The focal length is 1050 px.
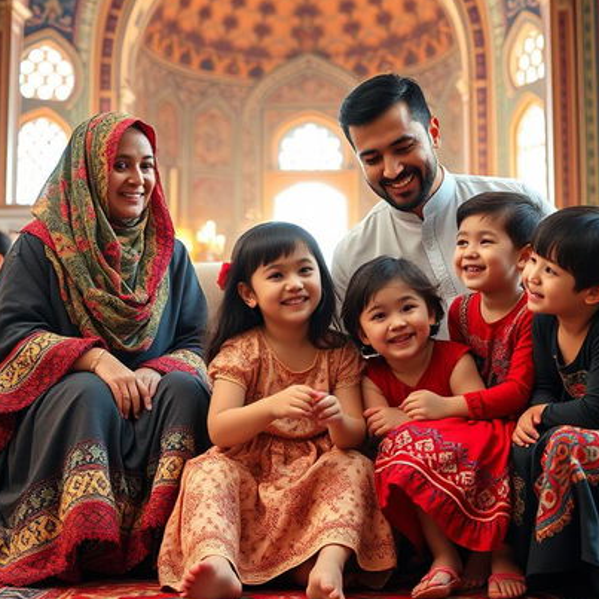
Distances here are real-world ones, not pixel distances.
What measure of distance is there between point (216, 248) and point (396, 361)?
1085 cm

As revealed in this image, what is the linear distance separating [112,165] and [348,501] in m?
1.13

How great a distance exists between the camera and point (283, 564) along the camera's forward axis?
94.1 inches

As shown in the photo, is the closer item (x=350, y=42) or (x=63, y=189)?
(x=63, y=189)

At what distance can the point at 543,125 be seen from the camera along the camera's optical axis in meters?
10.6

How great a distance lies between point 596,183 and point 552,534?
23.7 feet

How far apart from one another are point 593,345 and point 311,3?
13.7m

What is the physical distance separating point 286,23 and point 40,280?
43.5 feet

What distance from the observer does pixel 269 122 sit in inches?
631

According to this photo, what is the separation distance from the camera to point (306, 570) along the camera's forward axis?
2.36 metres

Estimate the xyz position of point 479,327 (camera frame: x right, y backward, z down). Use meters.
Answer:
(0.45, -2.64, 0.07)

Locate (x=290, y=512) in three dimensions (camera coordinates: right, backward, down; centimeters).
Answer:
(-2, -242, 49)

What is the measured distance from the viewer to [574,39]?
933 centimetres

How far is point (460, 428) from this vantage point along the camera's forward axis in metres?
2.38

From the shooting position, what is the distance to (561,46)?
9.42 m

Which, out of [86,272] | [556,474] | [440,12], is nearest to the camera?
[556,474]

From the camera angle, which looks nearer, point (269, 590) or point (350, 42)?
point (269, 590)

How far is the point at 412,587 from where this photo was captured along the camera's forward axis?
251cm

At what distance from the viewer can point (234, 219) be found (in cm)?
1592

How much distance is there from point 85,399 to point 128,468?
0.22 metres

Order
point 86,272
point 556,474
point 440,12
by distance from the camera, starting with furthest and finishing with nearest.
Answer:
point 440,12 > point 86,272 > point 556,474

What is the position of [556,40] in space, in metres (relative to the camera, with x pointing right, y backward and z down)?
(2.32, -9.45, -2.33)

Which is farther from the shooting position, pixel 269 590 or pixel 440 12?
pixel 440 12
